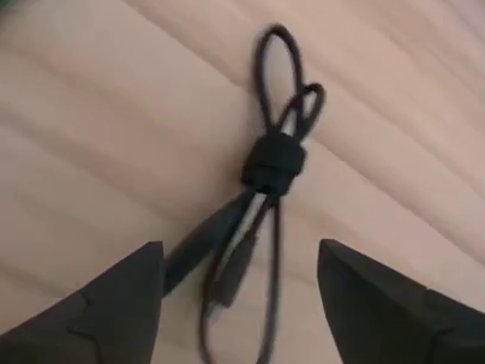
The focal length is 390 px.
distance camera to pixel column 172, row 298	5.5 inches
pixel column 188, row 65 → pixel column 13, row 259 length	3.6 inches
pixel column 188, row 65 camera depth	5.7 inches
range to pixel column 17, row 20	4.7 inches
